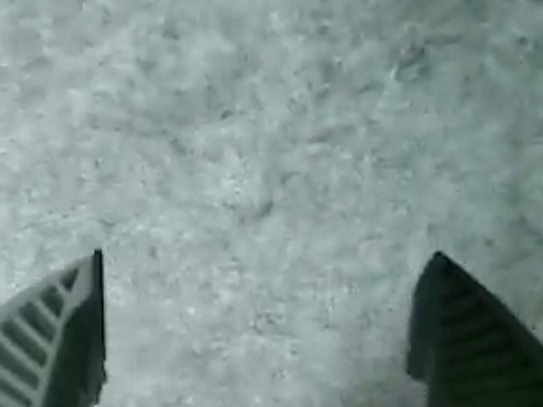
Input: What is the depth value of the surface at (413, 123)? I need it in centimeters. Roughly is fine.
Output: The depth is 20 cm.
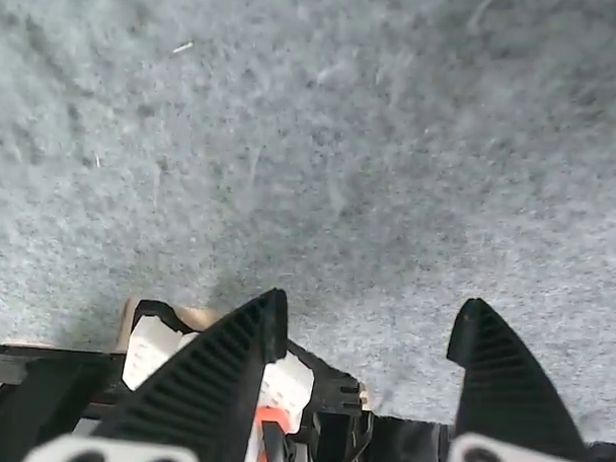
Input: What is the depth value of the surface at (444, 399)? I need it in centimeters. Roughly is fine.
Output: The depth is 25 cm.
